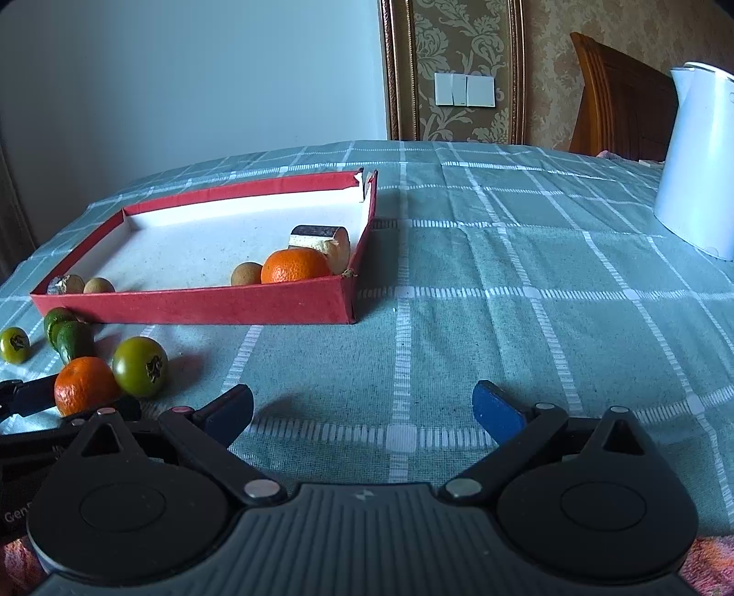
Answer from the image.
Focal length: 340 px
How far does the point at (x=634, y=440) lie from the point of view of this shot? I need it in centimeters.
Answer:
6.1 centimeters
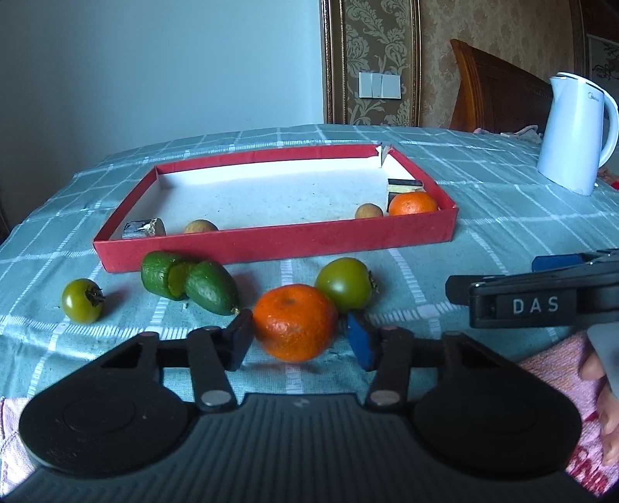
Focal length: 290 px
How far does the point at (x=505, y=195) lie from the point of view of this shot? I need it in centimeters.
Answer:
32.3 centimeters
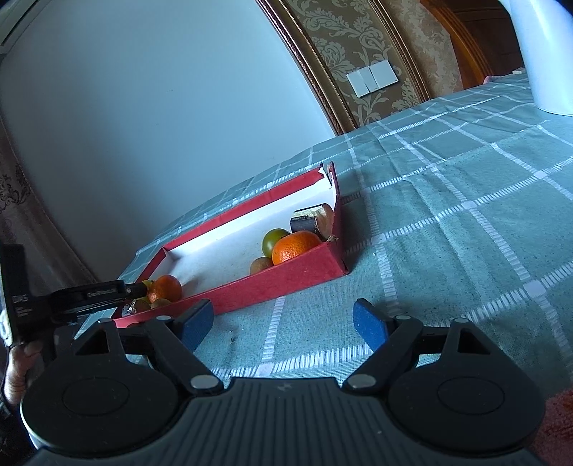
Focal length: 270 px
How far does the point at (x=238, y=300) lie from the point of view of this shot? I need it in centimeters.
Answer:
23.0 centimeters
